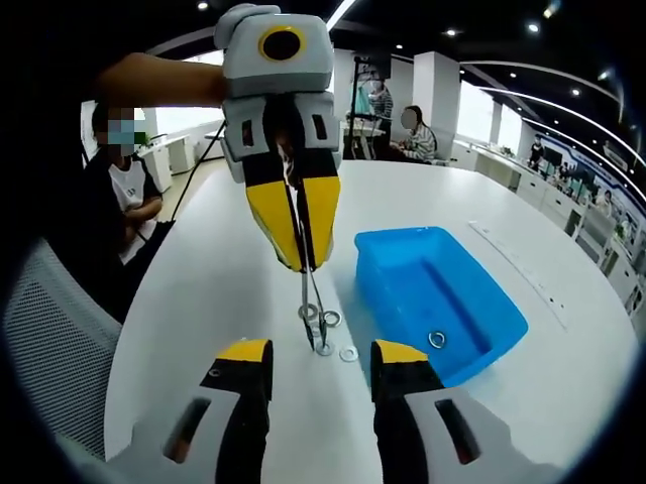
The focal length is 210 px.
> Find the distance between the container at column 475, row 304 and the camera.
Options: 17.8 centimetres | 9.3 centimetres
17.8 centimetres
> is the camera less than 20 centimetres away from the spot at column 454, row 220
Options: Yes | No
No
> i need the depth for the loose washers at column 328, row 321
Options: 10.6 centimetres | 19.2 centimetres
19.2 centimetres
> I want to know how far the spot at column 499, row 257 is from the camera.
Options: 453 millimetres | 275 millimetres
275 millimetres
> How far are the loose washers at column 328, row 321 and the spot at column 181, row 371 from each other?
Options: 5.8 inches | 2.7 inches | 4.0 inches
5.8 inches
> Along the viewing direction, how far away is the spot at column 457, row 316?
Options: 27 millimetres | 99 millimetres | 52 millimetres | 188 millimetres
188 millimetres
